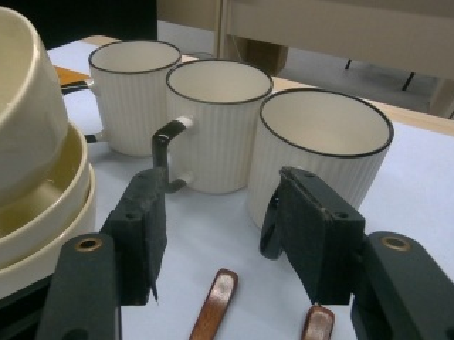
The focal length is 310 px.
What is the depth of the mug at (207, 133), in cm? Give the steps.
Real span ≈ 12.2 cm
Opposite edges: (194, 189), (225, 59)
Apparent span = √((225 − 194)² + (189 − 59)²) = 134 px
Depth = focal length × real span / apparent span = 310 × 12.2 / 134 = 28.2 cm
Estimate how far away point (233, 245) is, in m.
0.243
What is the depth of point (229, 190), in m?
0.278
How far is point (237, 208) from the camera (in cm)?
27.2
